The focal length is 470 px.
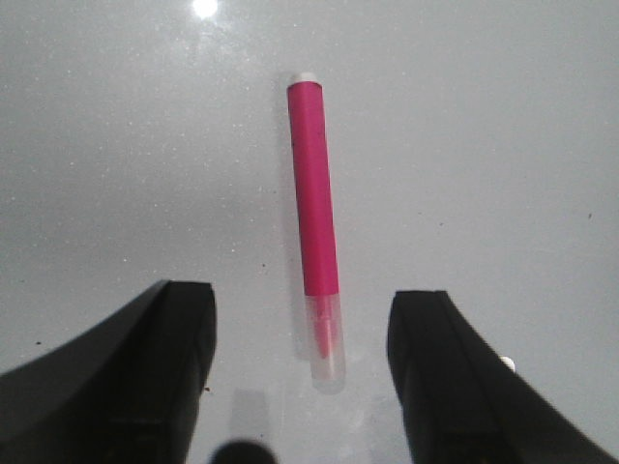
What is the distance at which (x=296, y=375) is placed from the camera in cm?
21.1

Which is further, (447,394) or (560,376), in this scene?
(560,376)

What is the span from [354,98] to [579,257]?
13.1 cm

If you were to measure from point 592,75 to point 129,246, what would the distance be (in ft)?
0.766

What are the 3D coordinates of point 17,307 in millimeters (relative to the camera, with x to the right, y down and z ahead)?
(-124, 41, 203)

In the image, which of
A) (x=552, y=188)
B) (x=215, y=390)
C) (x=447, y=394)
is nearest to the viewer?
(x=447, y=394)

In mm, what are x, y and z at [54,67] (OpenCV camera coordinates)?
(-113, -63, 212)

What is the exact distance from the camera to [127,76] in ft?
0.702

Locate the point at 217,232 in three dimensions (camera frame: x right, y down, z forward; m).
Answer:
(-0.042, 0.010, 0.212)

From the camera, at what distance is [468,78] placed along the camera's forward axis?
22.9 cm

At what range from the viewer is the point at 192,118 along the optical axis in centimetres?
21.5

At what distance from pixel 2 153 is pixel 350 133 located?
153 mm

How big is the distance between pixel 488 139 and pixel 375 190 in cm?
6.0

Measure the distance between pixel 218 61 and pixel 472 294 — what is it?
0.522ft

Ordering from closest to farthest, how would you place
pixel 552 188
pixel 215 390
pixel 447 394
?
pixel 447 394 < pixel 215 390 < pixel 552 188

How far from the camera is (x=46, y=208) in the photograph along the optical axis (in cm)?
20.7

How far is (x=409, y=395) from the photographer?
0.310 ft

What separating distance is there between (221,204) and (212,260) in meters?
0.025

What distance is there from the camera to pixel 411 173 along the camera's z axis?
0.223 metres

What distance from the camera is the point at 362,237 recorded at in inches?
8.59

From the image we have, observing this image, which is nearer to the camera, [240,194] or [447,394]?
[447,394]

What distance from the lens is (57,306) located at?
0.670ft

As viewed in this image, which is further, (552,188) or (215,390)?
(552,188)
